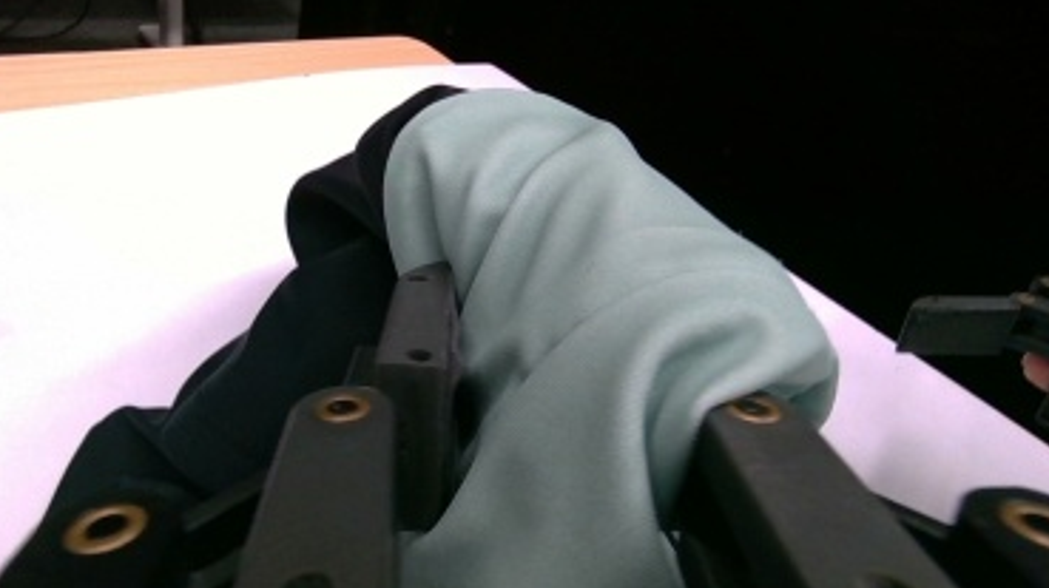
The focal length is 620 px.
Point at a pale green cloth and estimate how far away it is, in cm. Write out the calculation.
Position in the image: (638, 316)
Endpoints: (468, 372), (835, 358)
Apparent span = √((835 − 468)² + (372 − 358)²) = 367 px
Real span ≈ 5.2 cm
Distance = focal length × real span / apparent span = 620 × 5.2 / 367 = 8.8 cm
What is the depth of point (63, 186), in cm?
28.5
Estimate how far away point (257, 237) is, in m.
0.301
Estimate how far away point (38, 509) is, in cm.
18.4
